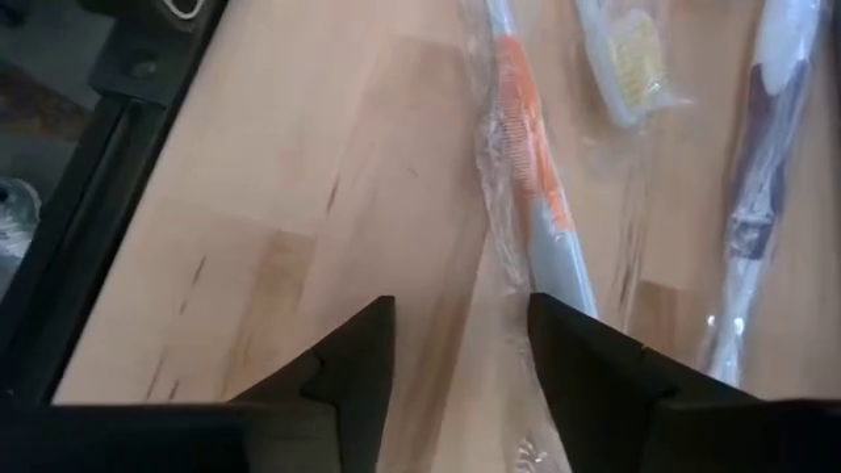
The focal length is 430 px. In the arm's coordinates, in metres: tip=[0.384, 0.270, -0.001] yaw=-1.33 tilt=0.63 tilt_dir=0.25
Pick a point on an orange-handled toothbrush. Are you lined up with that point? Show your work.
Orange-handled toothbrush: at (532, 172)
Spot straight below the gripper: (468, 310)
Error right in the picture ≈ 0.018 m
Error up in the picture ≈ 0.037 m
Picture right, in the arm's axes = (cos(yaw), sin(yaw)) = (cos(-1.33), sin(-1.33)) = (0.238, -0.971)
Picture up, in the arm's axes = (-sin(yaw), cos(yaw)) = (0.971, 0.238)
Move = error right × picture right + error up × picture up = 0.018 × (0.238, -0.971) + 0.037 × (0.971, 0.238) = (0.040, -0.009) m
Target = tip + move = (0.384, 0.270) + (0.040, -0.009) = (0.424, 0.261) m
Distance to move = √(0.040² + (-0.009)²) = 0.041 m
Lined up (within 0.02 m)? 0.041 ≥ 0.02, so no
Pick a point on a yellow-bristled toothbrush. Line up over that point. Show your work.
Yellow-bristled toothbrush: at (630, 54)
Spot straight below the gripper: (468, 310)
Error right in the picture ≈ 0.051 m
Error up in the picture ≈ 0.078 m
Picture right, in the arm's axes = (cos(yaw), sin(yaw)) = (cos(-1.33), sin(-1.33)) = (0.238, -0.971)
Picture up, in the arm's axes = (-sin(yaw), cos(yaw)) = (0.971, 0.238)
Move = error right × picture right + error up × picture up = 0.051 × (0.238, -0.971) + 0.078 × (0.971, 0.238) = (0.088, -0.031) m
Target = tip + move = (0.384, 0.270) + (0.088, -0.031) = (0.472, 0.239) m
Distance to move = √(0.088² + (-0.031)²) = 0.093 m
Already lined up (within 0.02 m)? 0.093 ≥ 0.02, so no
